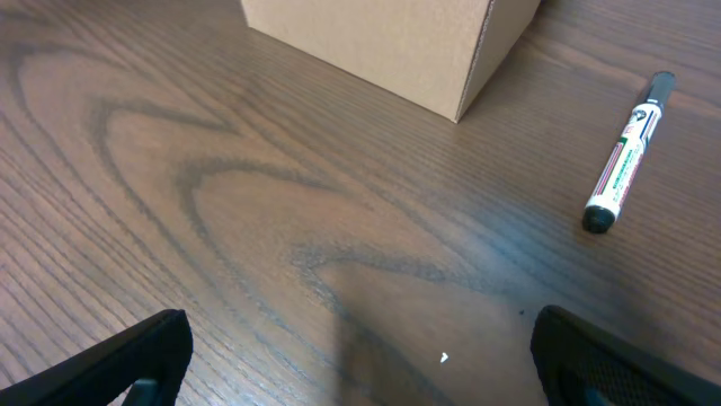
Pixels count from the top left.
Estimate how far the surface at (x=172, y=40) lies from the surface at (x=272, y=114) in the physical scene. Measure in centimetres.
12.4 centimetres
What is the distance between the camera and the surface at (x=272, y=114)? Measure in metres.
0.252 metres
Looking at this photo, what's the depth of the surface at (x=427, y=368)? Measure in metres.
0.171 metres
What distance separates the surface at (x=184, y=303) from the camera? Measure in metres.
0.190 metres
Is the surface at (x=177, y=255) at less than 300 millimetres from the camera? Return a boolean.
true
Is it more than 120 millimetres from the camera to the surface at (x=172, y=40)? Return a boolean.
true
